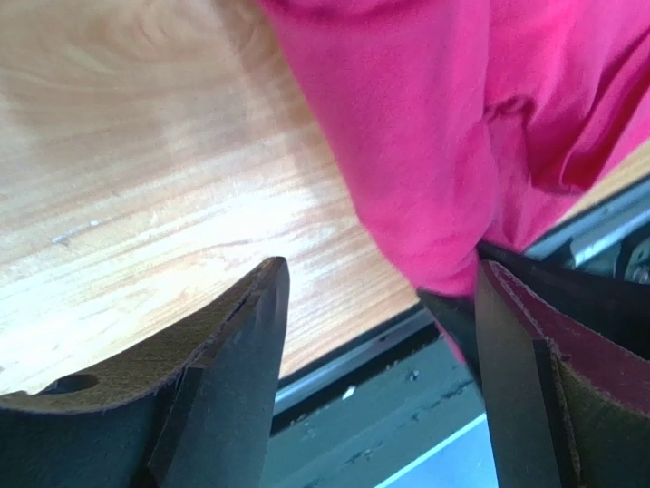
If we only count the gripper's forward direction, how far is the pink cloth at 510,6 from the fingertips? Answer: Roughly 9.3 cm
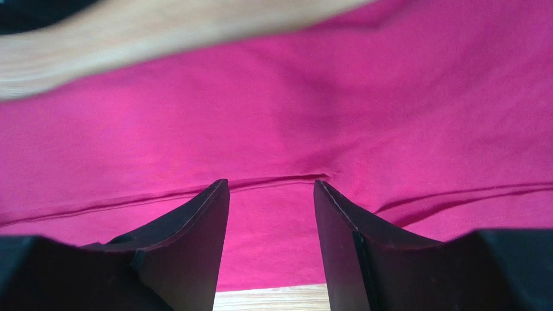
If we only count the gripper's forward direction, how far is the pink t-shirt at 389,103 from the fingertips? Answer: Roughly 6.3 cm
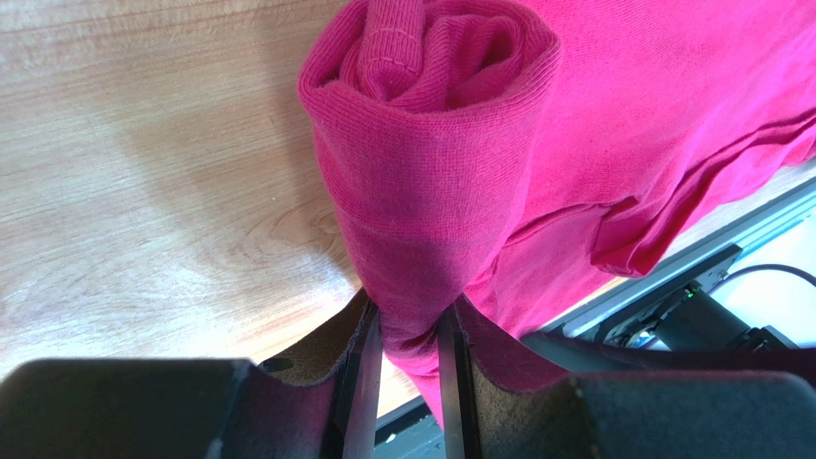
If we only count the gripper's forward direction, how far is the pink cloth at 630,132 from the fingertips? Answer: Roughly 5.8 cm
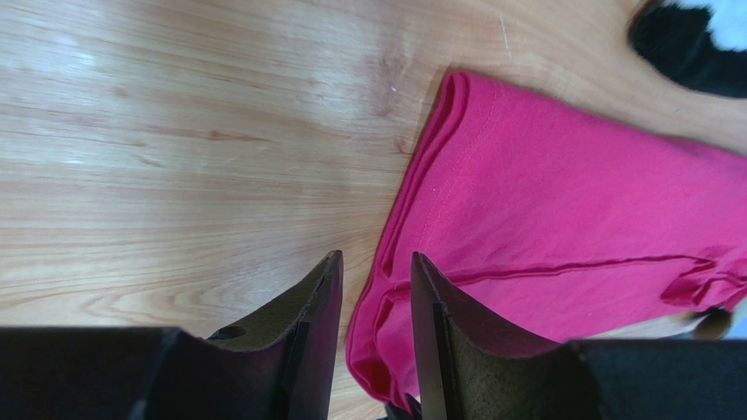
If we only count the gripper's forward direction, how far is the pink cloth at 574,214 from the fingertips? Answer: Roughly 8.9 cm
